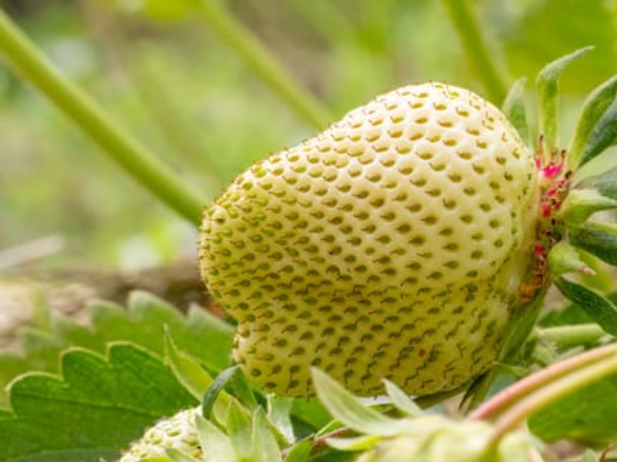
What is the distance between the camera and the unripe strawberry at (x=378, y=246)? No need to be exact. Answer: 7 inches
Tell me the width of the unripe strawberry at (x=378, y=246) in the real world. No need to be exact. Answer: 1 inch
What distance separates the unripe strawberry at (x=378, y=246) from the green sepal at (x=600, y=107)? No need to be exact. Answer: 1 inch
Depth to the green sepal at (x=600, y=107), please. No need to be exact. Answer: 7 inches
